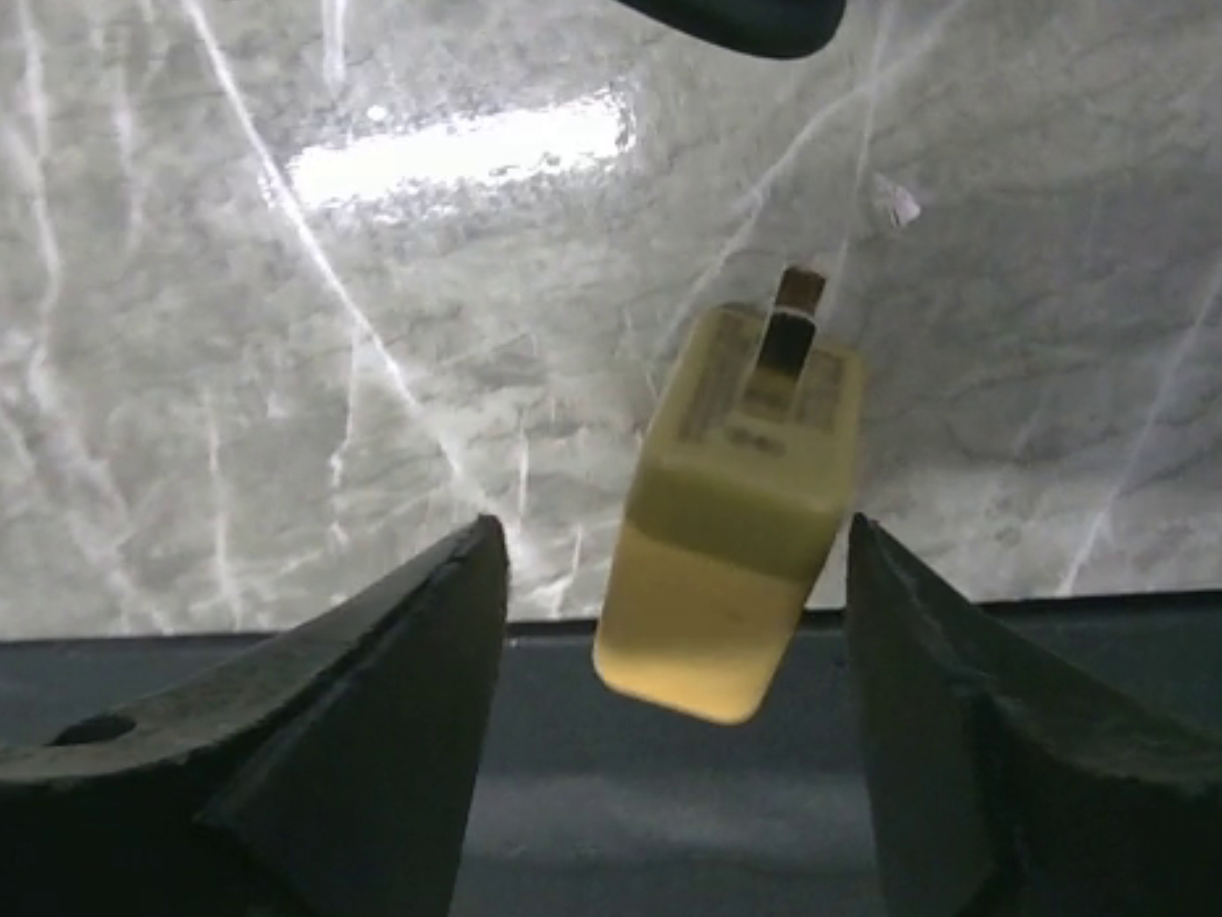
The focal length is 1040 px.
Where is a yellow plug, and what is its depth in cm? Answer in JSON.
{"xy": [737, 500], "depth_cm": 12.2}
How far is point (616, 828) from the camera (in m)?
0.23
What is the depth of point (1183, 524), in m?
0.16
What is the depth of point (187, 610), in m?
0.22
